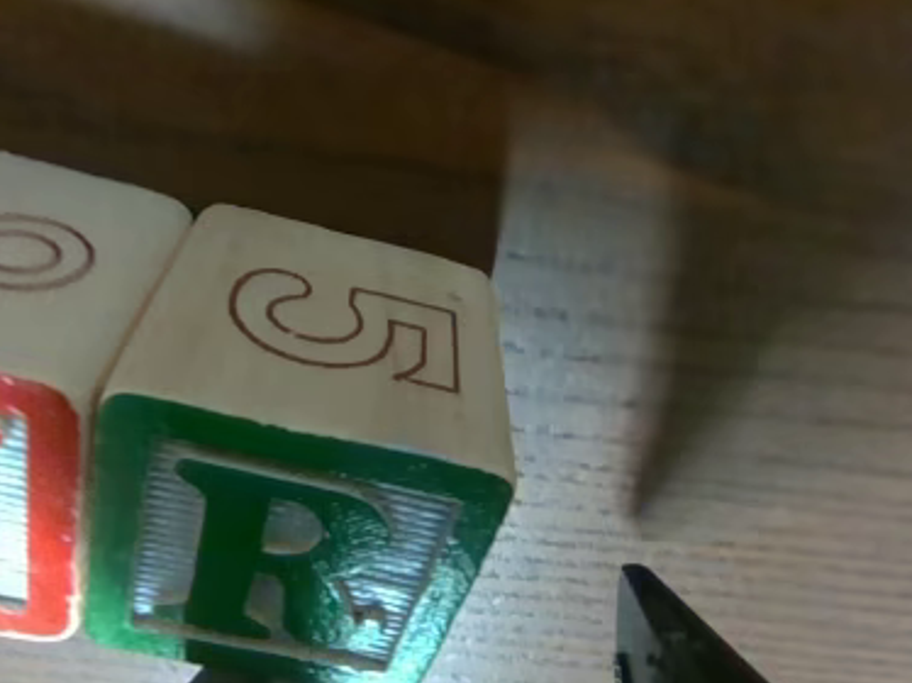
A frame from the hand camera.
> Left/right offset of the cube at (303, 479) with respect to the end effector?
left: 0.9 cm
> As the gripper's camera sees it, which way, up or down, to aim at the cube at (303, 479)?
up
